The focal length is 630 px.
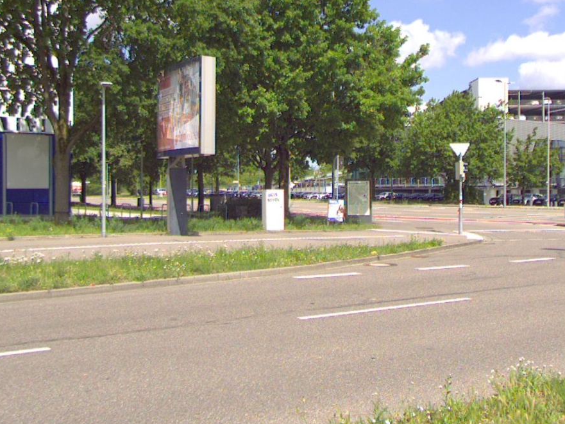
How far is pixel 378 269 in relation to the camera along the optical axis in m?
12.4

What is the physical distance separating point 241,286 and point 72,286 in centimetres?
268

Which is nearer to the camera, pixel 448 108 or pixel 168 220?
pixel 168 220

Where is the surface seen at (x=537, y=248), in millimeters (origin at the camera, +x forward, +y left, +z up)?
(16925, -6720, -910)

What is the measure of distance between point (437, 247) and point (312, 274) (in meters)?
7.04

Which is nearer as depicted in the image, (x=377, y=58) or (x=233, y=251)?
(x=233, y=251)

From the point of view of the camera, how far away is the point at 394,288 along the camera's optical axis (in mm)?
9867

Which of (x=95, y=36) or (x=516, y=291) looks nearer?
(x=516, y=291)

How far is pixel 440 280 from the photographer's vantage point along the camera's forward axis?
421 inches

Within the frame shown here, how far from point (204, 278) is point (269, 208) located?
1198 cm

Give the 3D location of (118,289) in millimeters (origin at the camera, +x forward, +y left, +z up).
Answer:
(10005, 2604, -1178)

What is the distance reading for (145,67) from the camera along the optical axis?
1089 inches

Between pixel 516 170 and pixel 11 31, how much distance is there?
172 ft

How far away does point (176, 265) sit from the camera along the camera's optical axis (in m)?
11.4

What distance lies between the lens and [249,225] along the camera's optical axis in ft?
74.5

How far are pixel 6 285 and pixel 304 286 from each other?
4.58 meters

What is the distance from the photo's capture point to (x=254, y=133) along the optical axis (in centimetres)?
3119

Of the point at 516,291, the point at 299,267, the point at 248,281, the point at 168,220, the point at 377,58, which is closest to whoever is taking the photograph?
the point at 516,291

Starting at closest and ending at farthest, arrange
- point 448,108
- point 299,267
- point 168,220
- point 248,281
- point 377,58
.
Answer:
point 248,281, point 299,267, point 168,220, point 377,58, point 448,108

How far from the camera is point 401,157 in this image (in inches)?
2915

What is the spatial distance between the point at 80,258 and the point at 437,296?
7.23 m

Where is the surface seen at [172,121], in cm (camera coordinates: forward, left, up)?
(2034, 359, 283)

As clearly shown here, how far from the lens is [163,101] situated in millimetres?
21066
